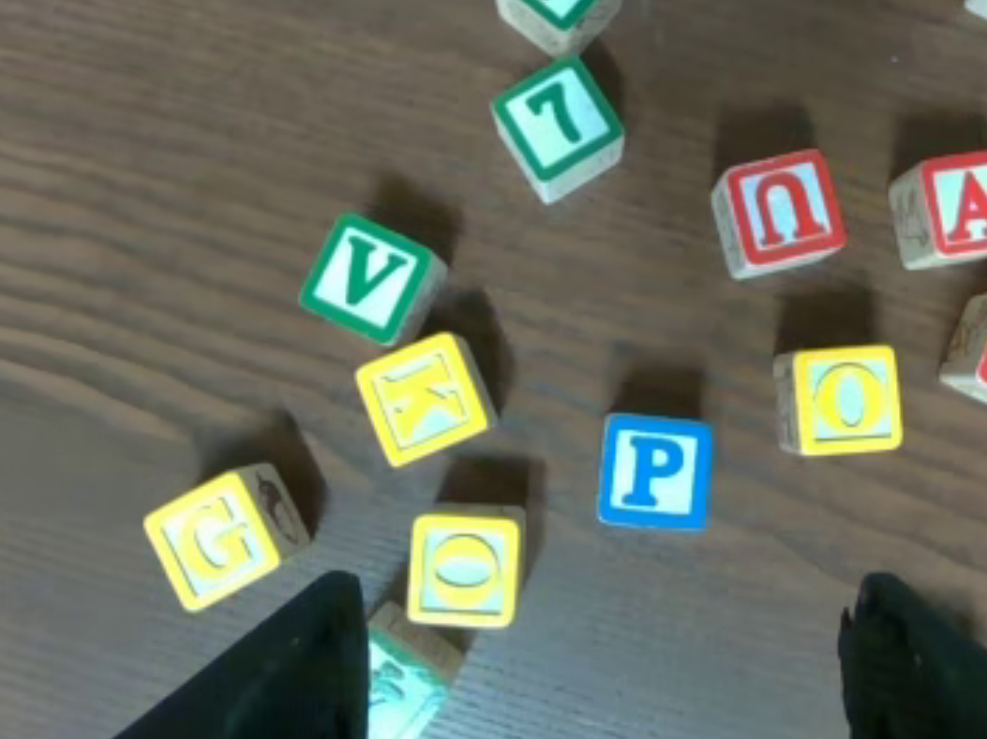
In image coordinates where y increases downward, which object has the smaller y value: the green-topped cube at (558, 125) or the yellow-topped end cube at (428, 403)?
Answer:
the green-topped cube
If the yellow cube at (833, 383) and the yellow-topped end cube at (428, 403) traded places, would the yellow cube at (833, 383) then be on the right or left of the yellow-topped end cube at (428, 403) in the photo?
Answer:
left
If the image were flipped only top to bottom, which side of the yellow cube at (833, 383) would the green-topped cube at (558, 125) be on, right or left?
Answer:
left
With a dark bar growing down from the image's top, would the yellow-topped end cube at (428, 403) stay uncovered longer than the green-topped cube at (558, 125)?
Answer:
yes
